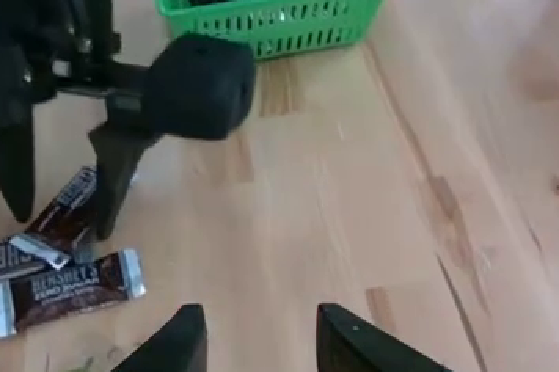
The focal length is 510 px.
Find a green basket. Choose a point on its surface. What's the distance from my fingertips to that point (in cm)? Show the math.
Where the fingertips would meet: pixel (273, 330), depth ≈ 10.9 cm
Green basket: pixel (274, 22), depth ≈ 32.4 cm
Ahead = object depth − fingertip depth = 32.4 − 10.9 = 21.5 cm
Right of the fingertips ≈ 2.1 cm
Down from the fingertips ≈ -15.8 cm
Distance = √(ahead² + right² + down²) = √(21.5² + 2.1² + (-15.8)²) = 26.8 cm
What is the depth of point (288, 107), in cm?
33.3
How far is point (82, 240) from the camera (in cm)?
28.2
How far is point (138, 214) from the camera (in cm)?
29.8
